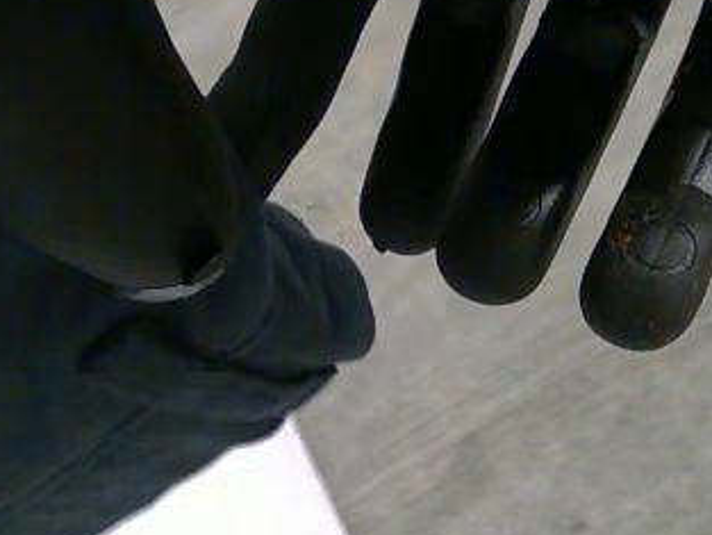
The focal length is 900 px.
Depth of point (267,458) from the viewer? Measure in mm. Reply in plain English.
I'd say 613 millimetres.
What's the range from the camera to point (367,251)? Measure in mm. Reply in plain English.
I'd estimate 685 millimetres.
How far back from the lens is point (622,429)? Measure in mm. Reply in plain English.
The camera is 571 millimetres from point (622,429).
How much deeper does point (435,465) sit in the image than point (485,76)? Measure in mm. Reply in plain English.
By about 493 millimetres.
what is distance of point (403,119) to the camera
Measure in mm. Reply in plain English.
It's roughly 135 millimetres from the lens.
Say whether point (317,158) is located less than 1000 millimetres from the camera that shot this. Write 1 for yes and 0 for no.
1
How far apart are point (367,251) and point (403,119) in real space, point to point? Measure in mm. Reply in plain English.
Looks like 550 millimetres.
